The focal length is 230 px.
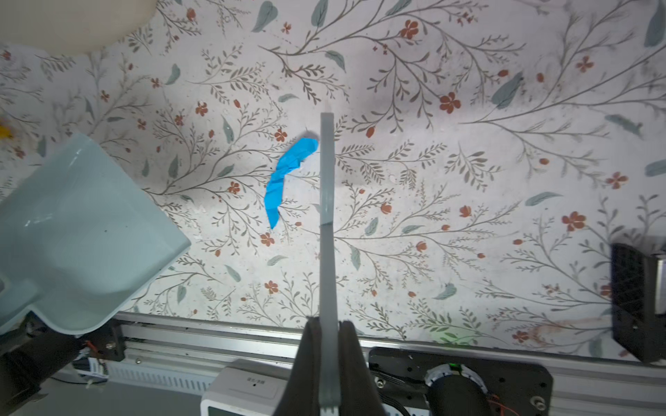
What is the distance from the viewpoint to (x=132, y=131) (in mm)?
308

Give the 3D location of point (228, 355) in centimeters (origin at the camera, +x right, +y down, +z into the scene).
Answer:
(-15.7, 21.8, 35.5)

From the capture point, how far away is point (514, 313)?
0.839 ft

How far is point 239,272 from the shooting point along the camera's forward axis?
12.54 inches

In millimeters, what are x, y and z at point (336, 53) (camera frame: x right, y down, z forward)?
(6, -144, 240)

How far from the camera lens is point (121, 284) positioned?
210mm

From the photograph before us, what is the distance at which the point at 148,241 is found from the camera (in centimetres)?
21.0

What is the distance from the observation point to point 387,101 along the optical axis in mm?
239

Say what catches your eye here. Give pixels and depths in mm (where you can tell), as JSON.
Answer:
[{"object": "flat grey scraper", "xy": [327, 216]}, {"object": "table", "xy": [468, 201], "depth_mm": 243}]

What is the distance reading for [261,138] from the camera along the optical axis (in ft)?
0.902

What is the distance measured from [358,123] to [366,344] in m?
0.258

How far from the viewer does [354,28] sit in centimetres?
23.2

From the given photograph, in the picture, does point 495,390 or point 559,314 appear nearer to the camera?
point 559,314

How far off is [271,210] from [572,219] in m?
0.315

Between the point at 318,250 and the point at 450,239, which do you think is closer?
the point at 450,239

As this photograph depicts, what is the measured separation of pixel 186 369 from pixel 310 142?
15.56 inches

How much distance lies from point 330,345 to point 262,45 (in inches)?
11.00

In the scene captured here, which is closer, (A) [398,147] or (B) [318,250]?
(A) [398,147]
